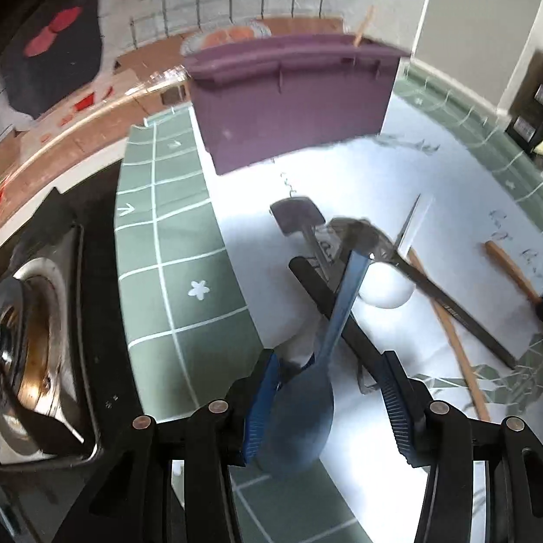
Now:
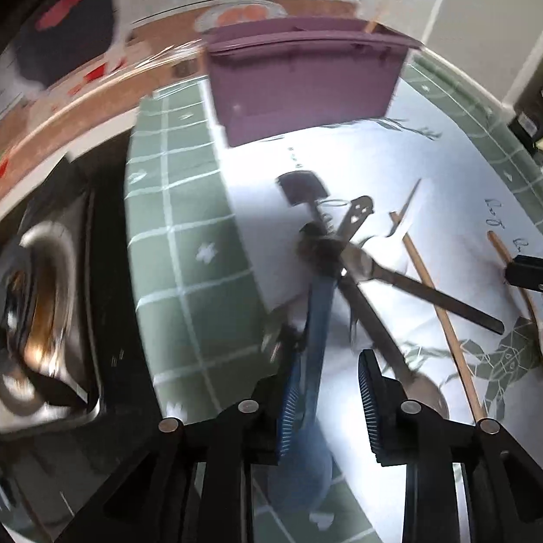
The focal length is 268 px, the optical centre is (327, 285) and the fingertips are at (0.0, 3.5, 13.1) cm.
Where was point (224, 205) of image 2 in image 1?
[215, 238]
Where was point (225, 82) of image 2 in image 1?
[212, 106]
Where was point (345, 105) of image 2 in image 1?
[338, 124]
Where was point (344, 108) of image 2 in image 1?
[337, 127]
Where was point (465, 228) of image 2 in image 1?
[469, 244]
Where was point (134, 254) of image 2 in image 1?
[123, 291]
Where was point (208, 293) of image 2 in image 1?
[202, 332]
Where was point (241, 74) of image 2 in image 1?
[228, 97]
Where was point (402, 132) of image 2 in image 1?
[398, 149]
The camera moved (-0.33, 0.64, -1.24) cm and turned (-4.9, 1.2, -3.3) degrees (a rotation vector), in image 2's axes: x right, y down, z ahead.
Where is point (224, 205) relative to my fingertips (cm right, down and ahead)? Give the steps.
In image 1: (215, 238)
Lens distortion: too large to triangulate
Depth ≈ 18.5 cm
Right of the camera ≈ -7.7 cm
Down from the camera ≈ -6.0 cm
Offset = (right, down, depth) - fingertips = (-7.7, -6.0, 18.5) - (0.0, 3.5, 13.1) = (-7.7, -9.5, 5.4) cm
Between the fingers? no
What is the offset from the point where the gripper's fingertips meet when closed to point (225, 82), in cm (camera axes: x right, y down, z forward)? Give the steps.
In image 1: (212, 106)
Lens distortion: too large to triangulate
Depth ≈ 14.5 cm
Right of the camera ≈ -7.5 cm
Down from the camera ≈ -15.0 cm
Offset = (right, down, depth) - fingertips = (-7.5, -15.0, 14.5) - (0.0, 3.5, 13.1) = (-7.5, -18.5, 1.4) cm
Between the fingers? no
